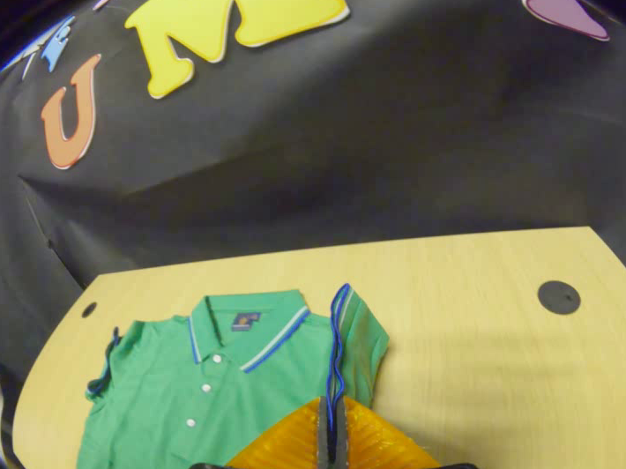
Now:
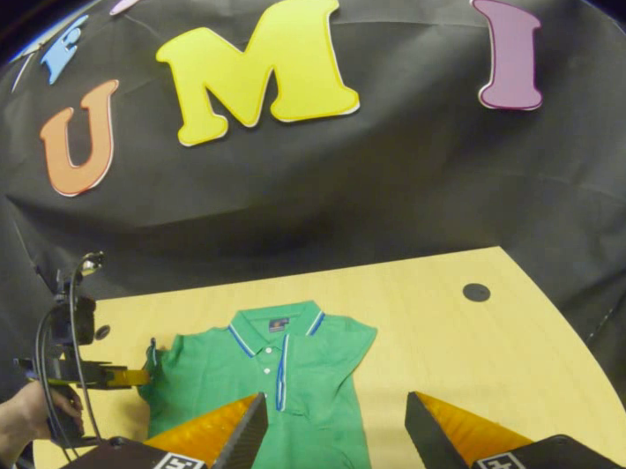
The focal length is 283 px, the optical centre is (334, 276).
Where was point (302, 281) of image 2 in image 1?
[298, 260]
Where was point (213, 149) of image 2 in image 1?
[183, 96]
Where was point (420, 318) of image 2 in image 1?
[457, 336]
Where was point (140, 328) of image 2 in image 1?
[120, 308]
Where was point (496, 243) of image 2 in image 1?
[585, 222]
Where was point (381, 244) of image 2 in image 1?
[418, 210]
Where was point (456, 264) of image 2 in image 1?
[527, 249]
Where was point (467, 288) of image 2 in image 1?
[545, 289]
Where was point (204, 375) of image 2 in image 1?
[145, 375]
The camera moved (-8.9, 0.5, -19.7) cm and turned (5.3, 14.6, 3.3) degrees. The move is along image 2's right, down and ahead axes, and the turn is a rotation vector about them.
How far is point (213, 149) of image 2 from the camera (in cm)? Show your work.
In image 1: (183, 96)
Lens distortion: too large to triangulate
Estimated depth ≈ 44.8 cm
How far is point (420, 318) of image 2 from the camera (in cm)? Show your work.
In image 1: (457, 336)
Lens distortion: too large to triangulate
Estimated depth ≈ 46.8 cm
